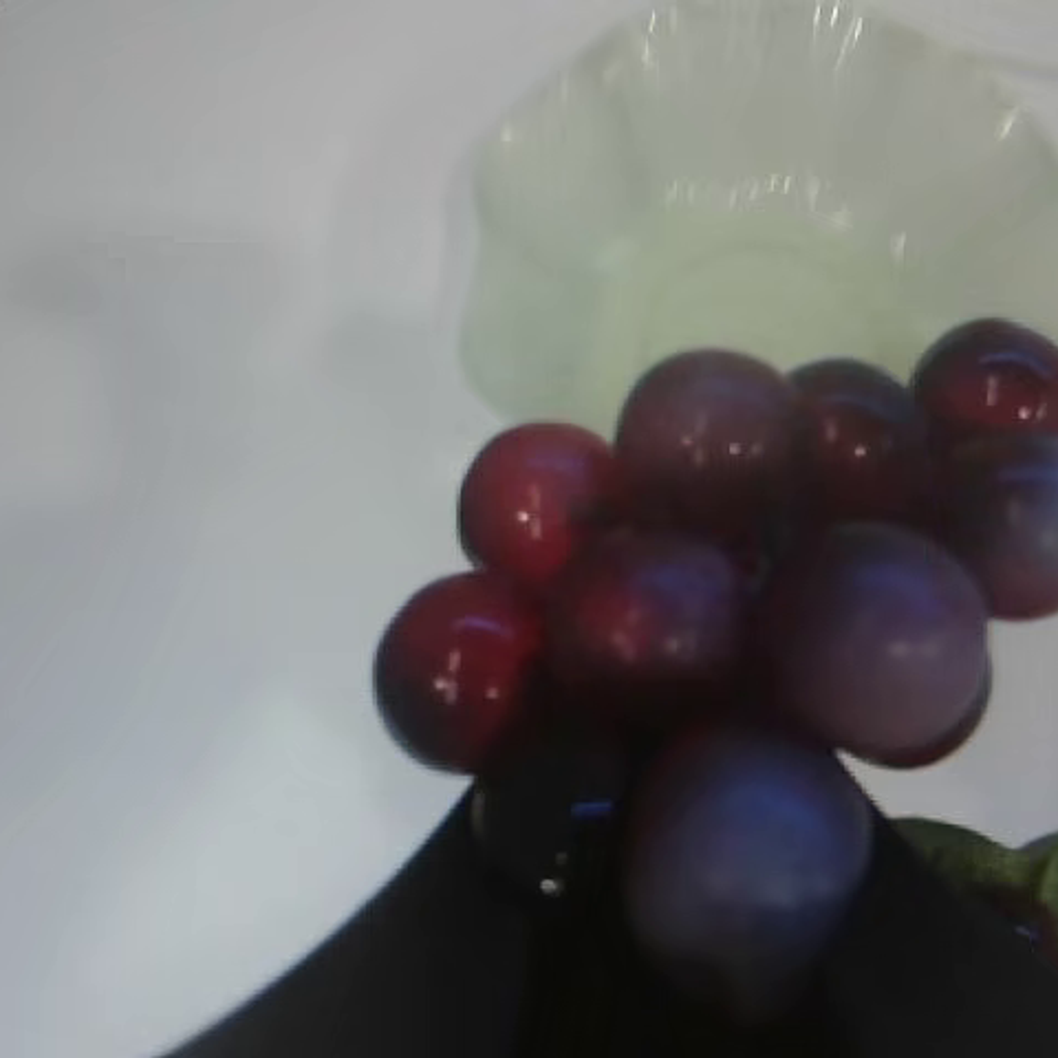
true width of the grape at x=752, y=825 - 0.017 m.
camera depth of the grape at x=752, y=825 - 0.081 m.
